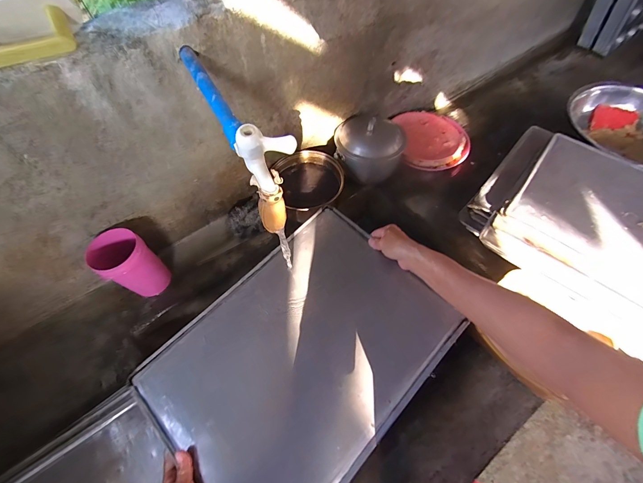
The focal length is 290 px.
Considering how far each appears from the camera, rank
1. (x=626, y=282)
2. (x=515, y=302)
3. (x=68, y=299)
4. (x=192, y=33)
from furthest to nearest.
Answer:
1. (x=68, y=299)
2. (x=626, y=282)
3. (x=192, y=33)
4. (x=515, y=302)

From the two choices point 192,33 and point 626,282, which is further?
point 626,282

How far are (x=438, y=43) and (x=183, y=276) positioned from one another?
32.41 inches

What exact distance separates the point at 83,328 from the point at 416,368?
63.3cm

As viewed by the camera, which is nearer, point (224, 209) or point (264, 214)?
point (264, 214)

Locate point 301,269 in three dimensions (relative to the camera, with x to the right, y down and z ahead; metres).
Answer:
(-0.035, 0.050, 0.524)

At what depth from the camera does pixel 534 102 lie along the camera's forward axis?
0.875m

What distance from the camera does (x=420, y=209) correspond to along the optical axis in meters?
0.709

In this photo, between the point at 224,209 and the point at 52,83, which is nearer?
the point at 52,83

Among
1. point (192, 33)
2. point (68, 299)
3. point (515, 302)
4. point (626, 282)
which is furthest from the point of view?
point (68, 299)

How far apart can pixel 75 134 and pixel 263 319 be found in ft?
1.249

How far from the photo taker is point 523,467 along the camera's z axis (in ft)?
3.282

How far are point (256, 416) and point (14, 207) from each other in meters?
0.470

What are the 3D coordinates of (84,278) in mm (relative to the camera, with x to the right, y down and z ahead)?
(-478, 75, 602)

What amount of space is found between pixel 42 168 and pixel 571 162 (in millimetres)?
979

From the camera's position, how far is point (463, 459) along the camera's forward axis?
46.4cm

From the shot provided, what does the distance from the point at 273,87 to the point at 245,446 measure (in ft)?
1.956

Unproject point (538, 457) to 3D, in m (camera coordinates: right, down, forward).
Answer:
(0.761, 0.757, 1.001)

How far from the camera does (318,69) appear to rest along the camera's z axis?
580 millimetres

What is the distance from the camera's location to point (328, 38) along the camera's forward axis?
21.49 inches

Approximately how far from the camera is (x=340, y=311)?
476mm

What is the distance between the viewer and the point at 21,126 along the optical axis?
38.2cm

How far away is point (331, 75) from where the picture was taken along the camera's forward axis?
0.606 m
